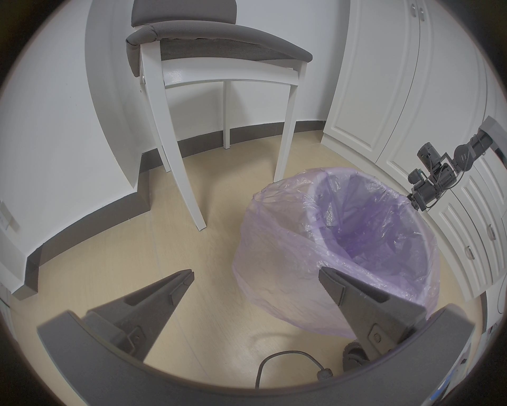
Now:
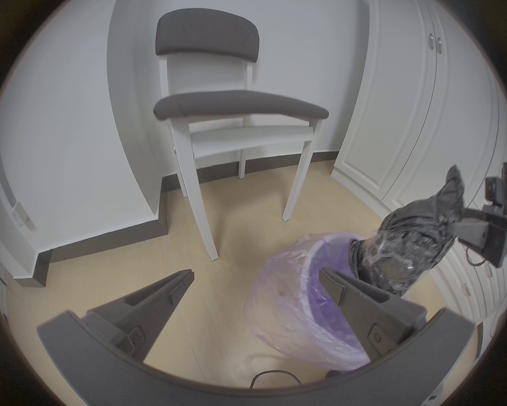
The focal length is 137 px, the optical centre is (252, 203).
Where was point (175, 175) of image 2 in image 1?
[155, 150]
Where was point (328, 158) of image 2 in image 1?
[317, 128]
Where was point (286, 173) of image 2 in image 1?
[274, 141]
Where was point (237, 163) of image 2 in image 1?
[221, 133]
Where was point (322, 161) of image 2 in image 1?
[310, 130]
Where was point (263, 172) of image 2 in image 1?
[249, 142]
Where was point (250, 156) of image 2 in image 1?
[234, 124]
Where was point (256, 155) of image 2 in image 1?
[240, 123]
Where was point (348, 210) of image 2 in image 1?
hidden
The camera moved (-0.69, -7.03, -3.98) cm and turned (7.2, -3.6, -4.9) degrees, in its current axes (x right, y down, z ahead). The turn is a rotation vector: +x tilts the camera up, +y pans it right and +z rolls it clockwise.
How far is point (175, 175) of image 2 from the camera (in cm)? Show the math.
In image 1: (155, 150)
Lens distortion: too large to triangulate
Estimated depth ≈ 61.2 cm
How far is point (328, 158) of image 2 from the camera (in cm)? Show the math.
In image 1: (317, 128)
Lens distortion: too large to triangulate
Estimated depth ≈ 112.4 cm
